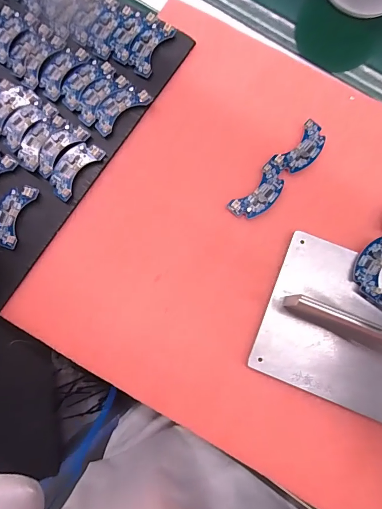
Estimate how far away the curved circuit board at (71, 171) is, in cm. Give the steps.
Endpoints: (96, 146), (55, 195)
True size ≈ 6.6 cm
Apparent size = √((96 - 55)² + (195 - 146)²) = 64 px
Focal length ≈ 350 px
Depth = focal length × true size / apparent size = 350 × 6.6 / 64 = 36.1 cm
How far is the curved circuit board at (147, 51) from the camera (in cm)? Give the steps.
Endpoints: (164, 22), (134, 72)
True size ≈ 6.3 cm
Apparent size = √((164 - 134)² + (72 - 22)²) = 58 px
Depth = focal length × true size / apparent size = 350 × 6.3 / 58 = 38.0 cm
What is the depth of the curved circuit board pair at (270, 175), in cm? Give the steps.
Endpoints: (321, 127), (236, 216)
True size ≈ 12.7 cm
Apparent size = √((321 - 236)² + (216 - 127)²) = 123 px
Depth = focal length × true size / apparent size = 350 × 12.7 / 123 = 36.1 cm
